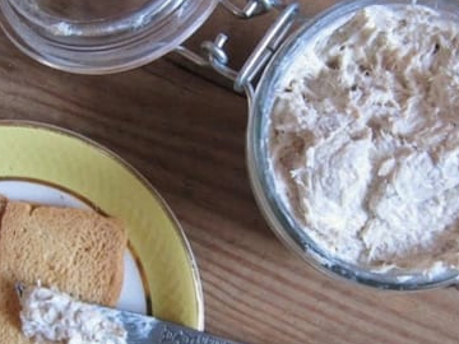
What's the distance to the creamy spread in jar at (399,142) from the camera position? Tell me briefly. The z-distance from the camera to the creamy spread in jar at (399,142) is 16.6 in.
